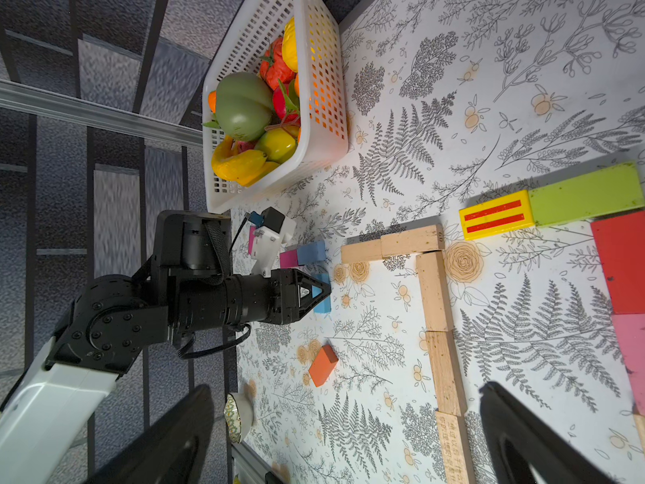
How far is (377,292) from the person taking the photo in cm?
35.3

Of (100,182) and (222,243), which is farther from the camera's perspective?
(100,182)

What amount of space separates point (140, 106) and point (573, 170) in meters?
0.806

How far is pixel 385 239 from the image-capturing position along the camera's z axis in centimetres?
32.4

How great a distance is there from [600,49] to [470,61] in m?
0.101

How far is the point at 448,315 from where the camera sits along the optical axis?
26.8 cm

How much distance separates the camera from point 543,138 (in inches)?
8.38

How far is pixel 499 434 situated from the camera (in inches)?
3.22

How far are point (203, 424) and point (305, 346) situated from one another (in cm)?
40.4

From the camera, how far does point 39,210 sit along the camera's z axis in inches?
23.47

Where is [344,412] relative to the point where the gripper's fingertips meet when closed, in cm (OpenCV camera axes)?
(2.6, 18.5, 30.6)

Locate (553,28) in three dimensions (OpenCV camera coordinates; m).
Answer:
(0.189, -0.163, 0.208)

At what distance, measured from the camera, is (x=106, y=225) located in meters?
0.657

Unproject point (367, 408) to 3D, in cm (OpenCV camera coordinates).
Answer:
(6.3, 21.2, 36.5)

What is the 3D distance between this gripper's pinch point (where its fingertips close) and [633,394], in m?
0.215

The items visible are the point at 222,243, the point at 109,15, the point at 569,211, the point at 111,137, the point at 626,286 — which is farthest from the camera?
the point at 111,137

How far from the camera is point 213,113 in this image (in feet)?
1.870

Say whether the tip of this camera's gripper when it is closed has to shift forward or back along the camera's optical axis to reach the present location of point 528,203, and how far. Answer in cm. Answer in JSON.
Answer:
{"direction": "forward", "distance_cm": 11.4}

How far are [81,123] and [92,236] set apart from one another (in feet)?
0.783

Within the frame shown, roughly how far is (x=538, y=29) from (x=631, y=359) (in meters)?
0.248

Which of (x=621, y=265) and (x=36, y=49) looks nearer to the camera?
(x=621, y=265)

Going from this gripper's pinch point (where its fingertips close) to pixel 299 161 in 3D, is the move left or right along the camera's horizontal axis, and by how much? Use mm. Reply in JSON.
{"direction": "left", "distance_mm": 33}

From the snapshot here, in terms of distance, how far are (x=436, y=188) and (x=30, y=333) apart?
766mm

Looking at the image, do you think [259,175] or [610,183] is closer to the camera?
[610,183]

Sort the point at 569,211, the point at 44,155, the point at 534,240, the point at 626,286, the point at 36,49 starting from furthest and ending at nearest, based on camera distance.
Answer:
the point at 44,155, the point at 36,49, the point at 534,240, the point at 569,211, the point at 626,286

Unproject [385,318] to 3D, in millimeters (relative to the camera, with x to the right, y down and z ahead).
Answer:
(82, 92, 342)

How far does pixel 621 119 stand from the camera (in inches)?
6.96
